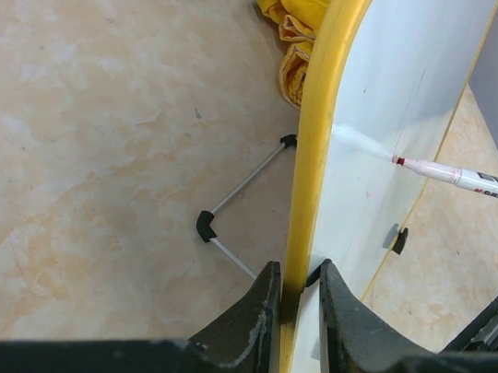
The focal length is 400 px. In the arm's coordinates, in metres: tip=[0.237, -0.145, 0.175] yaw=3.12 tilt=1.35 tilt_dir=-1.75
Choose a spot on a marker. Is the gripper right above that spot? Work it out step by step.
Marker: at (447, 172)
Spot straight below the gripper: (300, 272)
Error right in the picture ≈ 0.082 m
Error up in the picture ≈ 0.065 m
Picture right, in the arm's axes = (cos(yaw), sin(yaw)) = (cos(3.12), sin(3.12)) = (-1.000, 0.022)
Picture up, in the arm's axes = (-sin(yaw), cos(yaw)) = (-0.022, -1.000)
Move = error right × picture right + error up × picture up = 0.082 × (-1.000, 0.022) + 0.065 × (-0.022, -1.000) = (-0.083, -0.063) m
Goal = tip + move = (0.237, -0.145) + (-0.083, -0.063) = (0.154, -0.208) m
Distance to move = √((-0.083)² + (-0.063)²) = 0.104 m
Lined up (within 0.02 m)? 0.104 ≥ 0.02, so no
